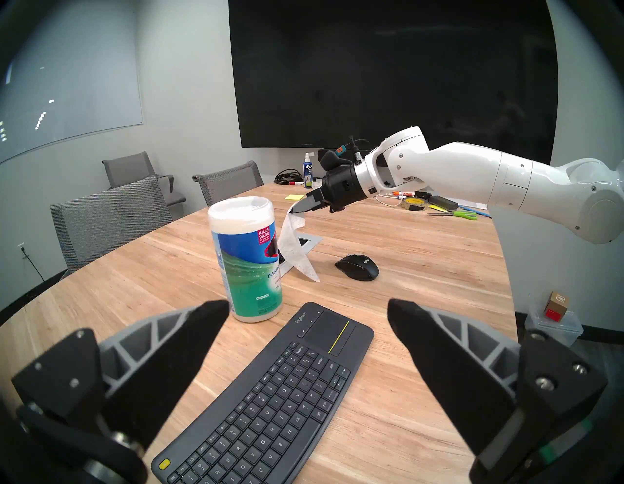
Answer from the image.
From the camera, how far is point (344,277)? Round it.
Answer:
55 cm
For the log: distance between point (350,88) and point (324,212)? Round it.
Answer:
65 cm
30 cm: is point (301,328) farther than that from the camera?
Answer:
Yes
